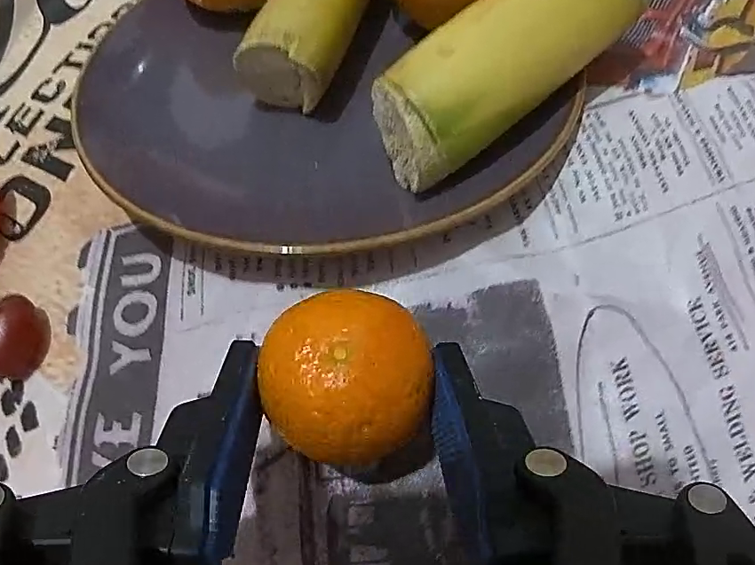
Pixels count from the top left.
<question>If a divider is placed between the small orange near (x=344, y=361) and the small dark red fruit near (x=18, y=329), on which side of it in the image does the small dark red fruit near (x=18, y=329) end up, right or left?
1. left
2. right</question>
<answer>1.</answer>
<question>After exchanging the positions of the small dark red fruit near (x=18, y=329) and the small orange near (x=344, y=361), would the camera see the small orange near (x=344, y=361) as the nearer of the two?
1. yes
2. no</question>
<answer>2.</answer>
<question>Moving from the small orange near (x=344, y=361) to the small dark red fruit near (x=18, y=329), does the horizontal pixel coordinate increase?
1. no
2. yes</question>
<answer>1.</answer>
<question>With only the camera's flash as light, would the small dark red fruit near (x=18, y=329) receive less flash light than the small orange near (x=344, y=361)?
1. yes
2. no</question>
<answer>1.</answer>
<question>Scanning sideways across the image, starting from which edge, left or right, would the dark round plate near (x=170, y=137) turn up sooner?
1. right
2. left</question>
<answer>2.</answer>
